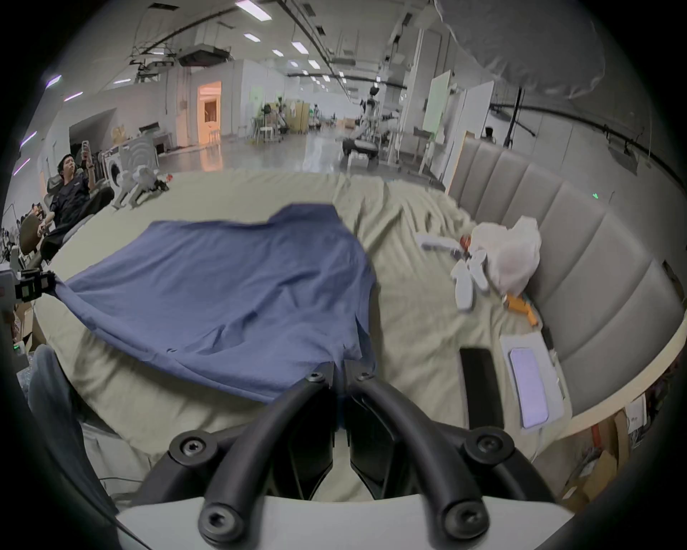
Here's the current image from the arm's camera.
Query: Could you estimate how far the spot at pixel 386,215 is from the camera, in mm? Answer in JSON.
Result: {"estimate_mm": 629}
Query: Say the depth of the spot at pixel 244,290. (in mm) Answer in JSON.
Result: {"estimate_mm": 342}
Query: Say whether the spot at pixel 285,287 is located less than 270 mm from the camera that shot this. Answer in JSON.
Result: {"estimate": false}
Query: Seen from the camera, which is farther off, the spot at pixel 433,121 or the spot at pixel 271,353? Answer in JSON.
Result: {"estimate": "spot at pixel 433,121"}
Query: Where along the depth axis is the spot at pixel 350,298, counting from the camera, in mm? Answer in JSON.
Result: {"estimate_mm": 354}
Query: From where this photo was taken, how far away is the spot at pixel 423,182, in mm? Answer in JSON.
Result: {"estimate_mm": 3002}
